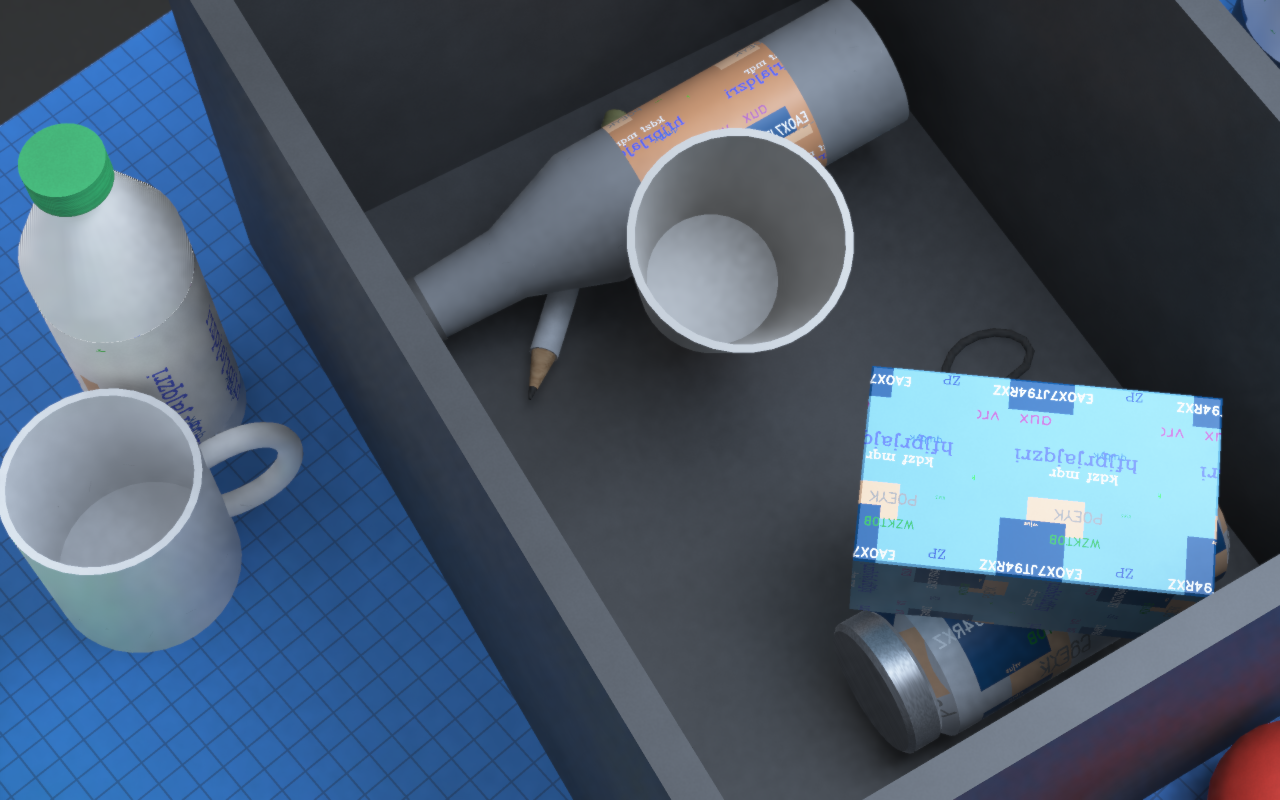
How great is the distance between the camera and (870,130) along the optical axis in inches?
34.52

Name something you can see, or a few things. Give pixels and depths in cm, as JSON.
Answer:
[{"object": "bottle", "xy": [596, 179], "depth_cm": 85.4}, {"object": "mug", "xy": [124, 501], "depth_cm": 86.7}]

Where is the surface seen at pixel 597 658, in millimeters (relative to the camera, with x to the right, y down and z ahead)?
(-12, 75, 608)

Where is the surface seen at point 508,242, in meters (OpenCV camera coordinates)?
(-0.054, -0.065, 0.863)

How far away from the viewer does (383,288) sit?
663 mm

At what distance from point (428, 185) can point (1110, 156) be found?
304mm

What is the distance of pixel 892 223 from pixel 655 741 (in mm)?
387

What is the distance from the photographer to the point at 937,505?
28.31 inches

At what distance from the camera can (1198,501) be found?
0.713 metres

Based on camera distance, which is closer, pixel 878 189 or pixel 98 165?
pixel 98 165

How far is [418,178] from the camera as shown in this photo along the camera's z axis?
93.0 cm

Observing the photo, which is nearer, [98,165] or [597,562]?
[98,165]

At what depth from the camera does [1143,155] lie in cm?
78.0

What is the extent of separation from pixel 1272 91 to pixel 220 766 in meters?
0.463

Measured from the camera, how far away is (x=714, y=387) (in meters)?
0.890

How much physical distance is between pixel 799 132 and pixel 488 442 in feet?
0.909

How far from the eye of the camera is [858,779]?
32.04 inches

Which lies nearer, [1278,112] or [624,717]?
[624,717]
